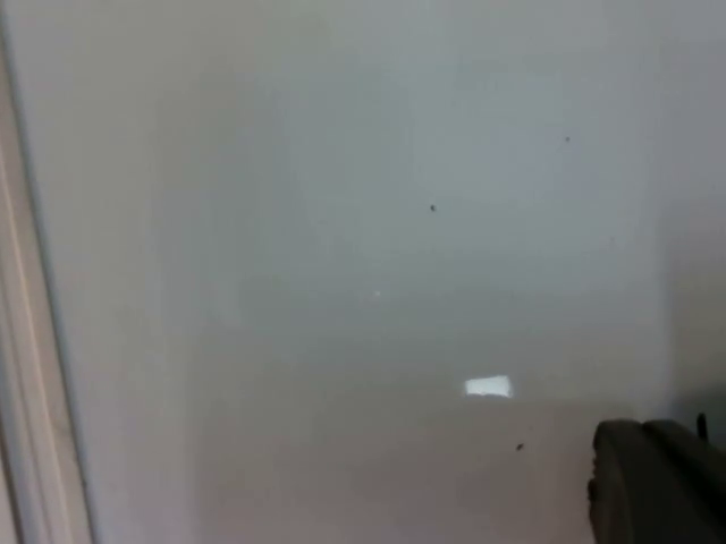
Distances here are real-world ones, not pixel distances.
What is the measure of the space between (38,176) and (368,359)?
0.191 feet

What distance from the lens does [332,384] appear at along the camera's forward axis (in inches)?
4.49

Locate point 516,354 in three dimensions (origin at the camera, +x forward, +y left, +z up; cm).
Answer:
(12.0, -2.6, -1.2)

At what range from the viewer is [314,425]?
113mm

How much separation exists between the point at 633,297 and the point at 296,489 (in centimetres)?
6.7

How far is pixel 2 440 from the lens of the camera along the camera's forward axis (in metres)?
0.10

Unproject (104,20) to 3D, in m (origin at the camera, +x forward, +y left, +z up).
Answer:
(0.108, 0.041, 0.041)

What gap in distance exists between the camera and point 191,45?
0.363 feet

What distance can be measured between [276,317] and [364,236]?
0.065 ft

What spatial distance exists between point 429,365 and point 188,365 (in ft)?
0.13

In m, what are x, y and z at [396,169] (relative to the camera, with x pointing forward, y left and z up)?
(0.117, -0.005, 0.019)

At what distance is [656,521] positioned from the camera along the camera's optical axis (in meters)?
0.09

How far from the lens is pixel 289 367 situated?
11.3 centimetres

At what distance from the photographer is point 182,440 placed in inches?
4.31

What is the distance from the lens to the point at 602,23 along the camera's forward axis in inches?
4.88

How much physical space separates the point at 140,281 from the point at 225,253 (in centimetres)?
1.4

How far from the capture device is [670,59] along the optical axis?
0.13 metres

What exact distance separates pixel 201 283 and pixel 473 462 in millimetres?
54
